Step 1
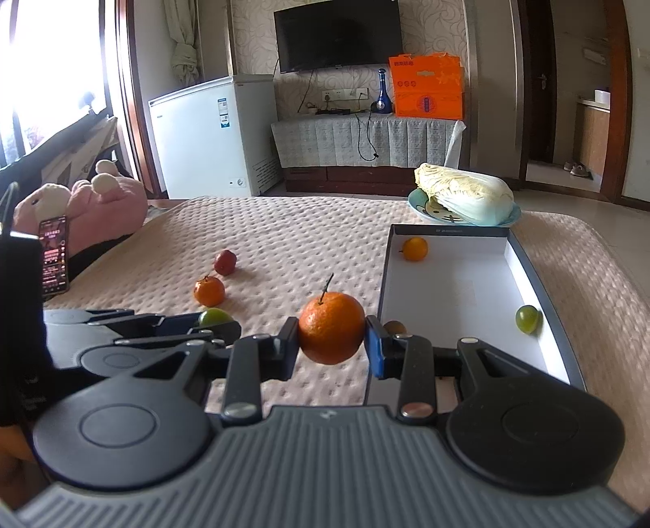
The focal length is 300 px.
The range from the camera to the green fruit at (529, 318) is 248 millimeters.
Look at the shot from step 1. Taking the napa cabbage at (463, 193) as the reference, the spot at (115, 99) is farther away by 1266 millimeters.
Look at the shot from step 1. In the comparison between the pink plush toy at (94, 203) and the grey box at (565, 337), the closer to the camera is the grey box.
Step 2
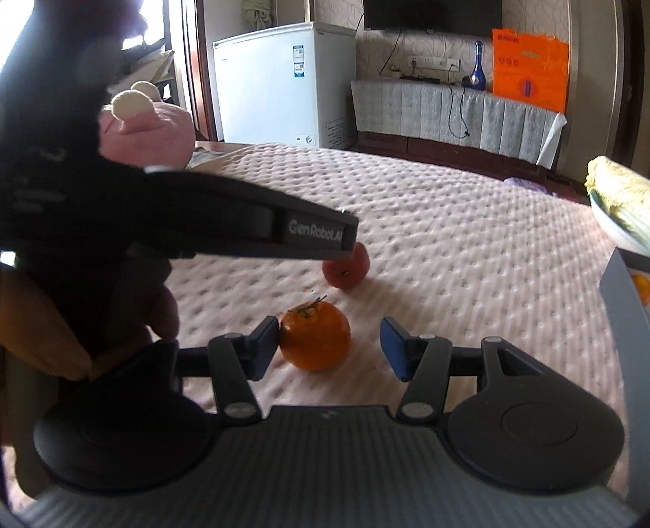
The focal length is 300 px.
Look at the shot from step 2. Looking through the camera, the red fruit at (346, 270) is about 203 millimeters away.
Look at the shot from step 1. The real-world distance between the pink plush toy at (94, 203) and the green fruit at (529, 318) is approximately 748 millimeters.
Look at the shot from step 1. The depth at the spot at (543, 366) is 217 millimeters.
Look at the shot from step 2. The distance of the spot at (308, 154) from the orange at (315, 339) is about 390 millimeters.
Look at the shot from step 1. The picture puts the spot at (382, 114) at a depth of 1818 millimeters.
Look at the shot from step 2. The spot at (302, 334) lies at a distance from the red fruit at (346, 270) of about 71 millimeters.
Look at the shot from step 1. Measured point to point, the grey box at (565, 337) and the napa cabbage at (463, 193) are 301 millimeters apart.
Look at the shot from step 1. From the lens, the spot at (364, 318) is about 136 millimeters away.
